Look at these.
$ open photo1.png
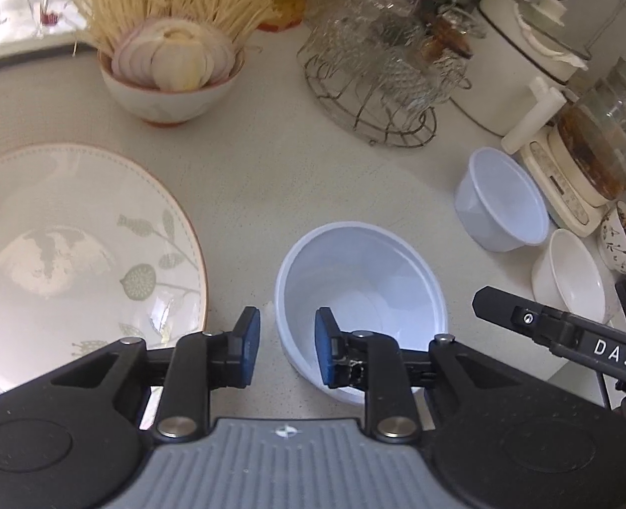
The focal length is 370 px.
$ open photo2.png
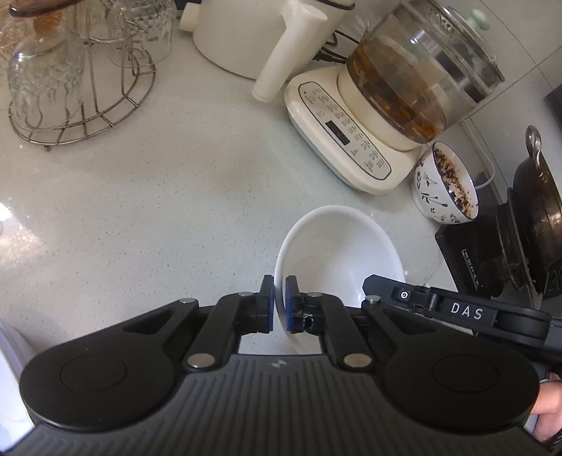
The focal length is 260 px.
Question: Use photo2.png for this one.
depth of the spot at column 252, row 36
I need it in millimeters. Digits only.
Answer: 221

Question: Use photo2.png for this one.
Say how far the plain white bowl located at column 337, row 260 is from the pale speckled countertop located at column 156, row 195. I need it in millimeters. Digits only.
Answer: 154

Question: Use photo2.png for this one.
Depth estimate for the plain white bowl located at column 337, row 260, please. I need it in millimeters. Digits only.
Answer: 213

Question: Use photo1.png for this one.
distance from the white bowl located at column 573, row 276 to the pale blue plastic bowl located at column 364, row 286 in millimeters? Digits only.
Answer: 306

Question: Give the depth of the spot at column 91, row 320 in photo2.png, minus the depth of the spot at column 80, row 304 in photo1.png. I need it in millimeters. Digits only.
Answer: -44

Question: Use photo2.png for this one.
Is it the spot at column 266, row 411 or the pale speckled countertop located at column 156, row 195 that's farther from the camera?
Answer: pale speckled countertop located at column 156, row 195

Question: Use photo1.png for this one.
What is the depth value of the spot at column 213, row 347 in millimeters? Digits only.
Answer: 101

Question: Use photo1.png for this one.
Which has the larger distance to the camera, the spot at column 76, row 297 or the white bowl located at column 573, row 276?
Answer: white bowl located at column 573, row 276

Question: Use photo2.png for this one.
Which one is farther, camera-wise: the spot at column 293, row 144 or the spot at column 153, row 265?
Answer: spot at column 293, row 144

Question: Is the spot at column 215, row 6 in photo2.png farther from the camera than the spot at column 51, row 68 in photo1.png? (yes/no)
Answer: No.

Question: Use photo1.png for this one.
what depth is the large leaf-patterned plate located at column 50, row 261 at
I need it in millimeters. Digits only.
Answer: 187

